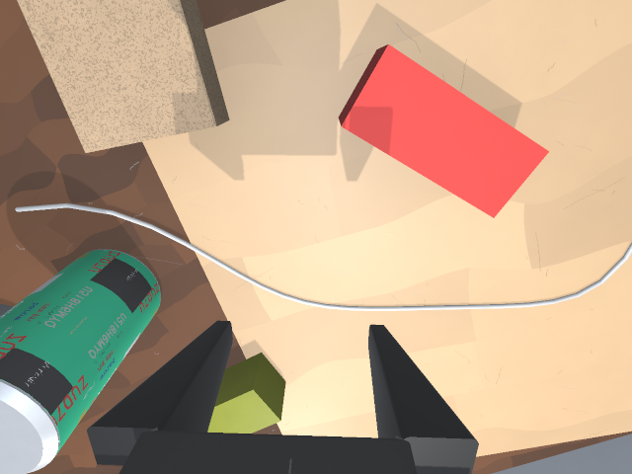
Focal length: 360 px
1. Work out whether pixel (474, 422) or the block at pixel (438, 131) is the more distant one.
The farther one is pixel (474, 422).
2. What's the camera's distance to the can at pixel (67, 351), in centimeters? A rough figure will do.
18 cm, roughly.
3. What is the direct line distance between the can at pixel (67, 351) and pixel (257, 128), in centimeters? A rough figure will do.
My estimate is 15 cm.
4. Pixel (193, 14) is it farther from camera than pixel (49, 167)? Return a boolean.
false
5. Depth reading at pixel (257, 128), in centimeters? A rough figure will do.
Depth: 22 cm.
